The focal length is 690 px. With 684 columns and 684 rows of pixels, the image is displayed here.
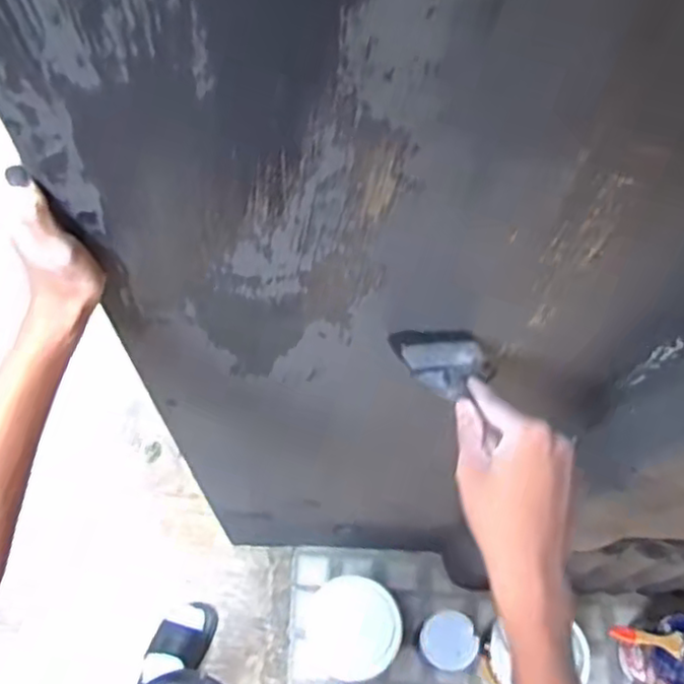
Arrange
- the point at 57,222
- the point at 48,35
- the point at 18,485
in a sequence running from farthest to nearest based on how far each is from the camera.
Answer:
the point at 18,485, the point at 57,222, the point at 48,35

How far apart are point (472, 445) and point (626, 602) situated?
133.3cm

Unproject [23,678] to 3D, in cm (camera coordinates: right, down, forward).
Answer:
(-71.3, 75.3, 152.1)

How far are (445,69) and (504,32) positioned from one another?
33 millimetres

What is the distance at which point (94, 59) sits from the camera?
32.6 centimetres

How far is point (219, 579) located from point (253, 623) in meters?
0.126

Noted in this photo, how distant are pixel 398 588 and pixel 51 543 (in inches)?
32.60

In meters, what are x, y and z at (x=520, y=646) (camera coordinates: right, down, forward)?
(0.108, 0.186, 0.429)

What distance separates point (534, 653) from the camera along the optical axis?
0.425 m

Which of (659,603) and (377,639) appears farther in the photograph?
(659,603)

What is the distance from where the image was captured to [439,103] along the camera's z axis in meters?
0.358

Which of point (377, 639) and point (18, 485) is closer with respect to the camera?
point (18, 485)

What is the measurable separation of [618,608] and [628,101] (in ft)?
4.918

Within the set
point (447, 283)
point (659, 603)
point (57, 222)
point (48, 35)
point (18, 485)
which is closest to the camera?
point (48, 35)

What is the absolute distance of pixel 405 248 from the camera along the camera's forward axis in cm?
48.3

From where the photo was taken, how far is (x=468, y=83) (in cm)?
34.6

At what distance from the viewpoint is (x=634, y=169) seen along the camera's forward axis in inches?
16.34

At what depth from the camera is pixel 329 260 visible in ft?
1.627

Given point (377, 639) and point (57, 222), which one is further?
point (377, 639)

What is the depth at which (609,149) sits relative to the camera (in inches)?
15.61

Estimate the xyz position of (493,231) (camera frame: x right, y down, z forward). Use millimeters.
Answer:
(102, -74, 469)

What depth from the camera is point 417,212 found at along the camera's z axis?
0.445 metres

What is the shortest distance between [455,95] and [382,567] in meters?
1.432
